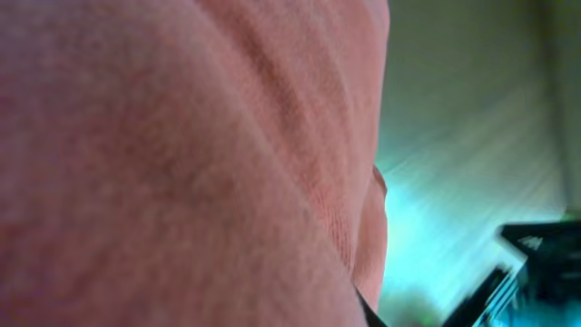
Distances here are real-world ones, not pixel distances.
The distance of pixel (418,301) from pixel (416,51) is about 39 cm.
Pixel (543,267) lies at roughly 28 cm from the camera.
The z-distance from the camera to pixel (448,96) is 48 cm.
From the viewpoint of this photo, pixel (393,92) is 41 cm away.
From the camera's viewpoint, the closer of pixel (541,40) and pixel (418,301) is pixel (418,301).
Between pixel (416,51) and pixel (443,314), the nearer to the camera turns out to be pixel (416,51).
The vector from pixel (541,40) to pixel (448,96) has a length of 35 cm.
